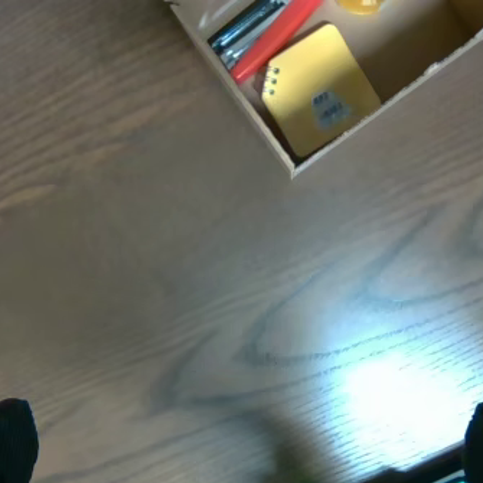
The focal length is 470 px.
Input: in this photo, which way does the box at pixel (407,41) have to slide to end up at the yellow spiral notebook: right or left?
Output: left
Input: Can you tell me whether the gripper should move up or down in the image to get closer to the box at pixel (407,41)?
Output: up
